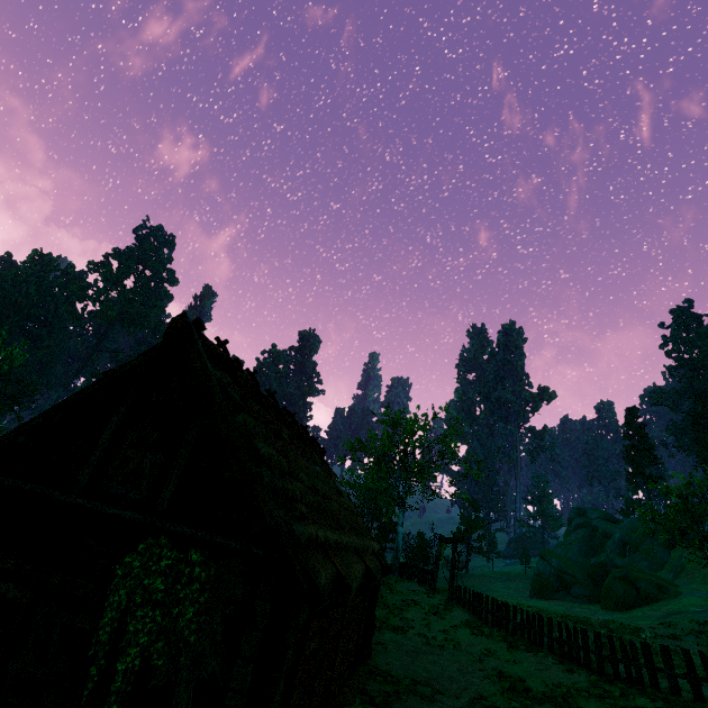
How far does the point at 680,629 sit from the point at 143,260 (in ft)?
309

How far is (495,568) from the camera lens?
71528mm

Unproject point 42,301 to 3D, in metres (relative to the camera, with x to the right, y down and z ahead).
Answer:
(-60.67, -10.13, 70.03)

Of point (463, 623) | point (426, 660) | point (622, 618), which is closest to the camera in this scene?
point (426, 660)

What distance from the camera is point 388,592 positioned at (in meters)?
23.9

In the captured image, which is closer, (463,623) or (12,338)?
(463,623)

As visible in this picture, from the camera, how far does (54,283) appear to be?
236ft

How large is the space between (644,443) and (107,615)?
69519mm

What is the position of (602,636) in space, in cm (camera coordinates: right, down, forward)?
(1368, 1553, 1974)

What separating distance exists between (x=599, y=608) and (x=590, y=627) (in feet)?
54.0

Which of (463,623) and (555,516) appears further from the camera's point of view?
(555,516)

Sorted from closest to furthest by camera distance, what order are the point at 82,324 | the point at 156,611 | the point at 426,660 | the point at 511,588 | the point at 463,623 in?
the point at 156,611 < the point at 426,660 < the point at 463,623 < the point at 511,588 < the point at 82,324

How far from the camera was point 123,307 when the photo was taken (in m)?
72.6

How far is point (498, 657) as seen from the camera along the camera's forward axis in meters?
14.6

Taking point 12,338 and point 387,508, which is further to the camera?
point 12,338

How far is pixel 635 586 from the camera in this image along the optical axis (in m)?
33.7

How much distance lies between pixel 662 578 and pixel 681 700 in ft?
115

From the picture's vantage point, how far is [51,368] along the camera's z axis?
71148 mm

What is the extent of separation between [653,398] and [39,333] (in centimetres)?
11871

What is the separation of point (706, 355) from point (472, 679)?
252ft

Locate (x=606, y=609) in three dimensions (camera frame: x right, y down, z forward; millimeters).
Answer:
(23450, 23768, 33384)

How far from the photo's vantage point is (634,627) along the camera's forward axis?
25434 millimetres

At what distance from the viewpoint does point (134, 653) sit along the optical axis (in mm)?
5651
